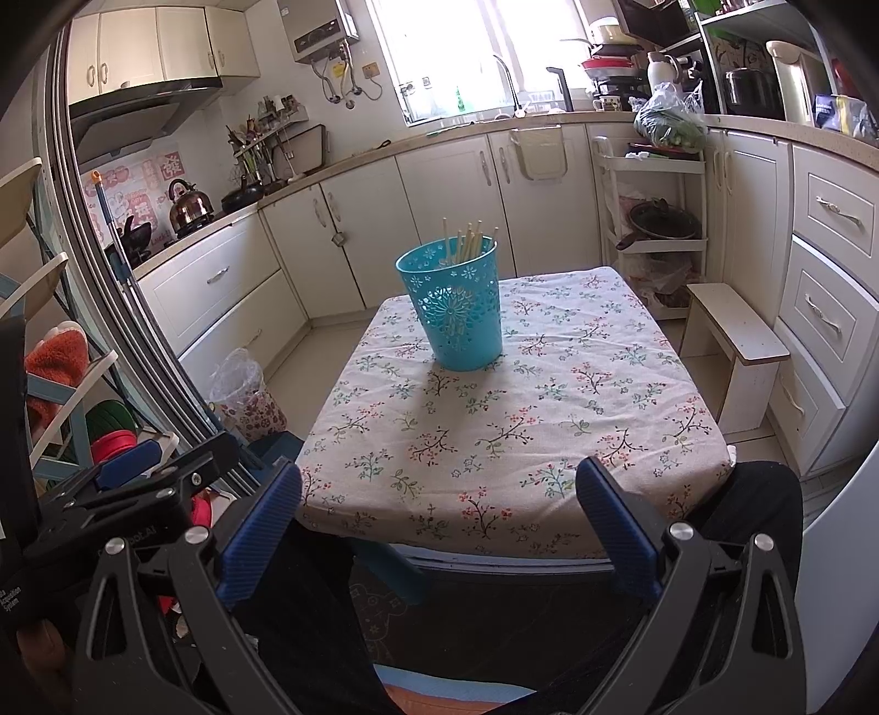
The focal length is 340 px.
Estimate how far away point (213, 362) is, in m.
1.13
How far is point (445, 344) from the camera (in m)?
0.45
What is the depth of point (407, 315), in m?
0.65
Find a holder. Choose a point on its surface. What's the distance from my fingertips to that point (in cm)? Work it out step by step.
Where the fingertips would meet: pixel (442, 461), depth ~ 12.9 cm
Holder: pixel (456, 308), depth ~ 40.7 cm
Ahead = object depth - fingertip depth = 40.7 - 12.9 = 27.8 cm
Right of the fingertips ~ 1.9 cm
Down from the fingertips ~ -10.9 cm
Distance = sqrt(ahead**2 + right**2 + down**2) = sqrt(27.8**2 + 1.9**2 + (-10.9)**2) = 29.9 cm
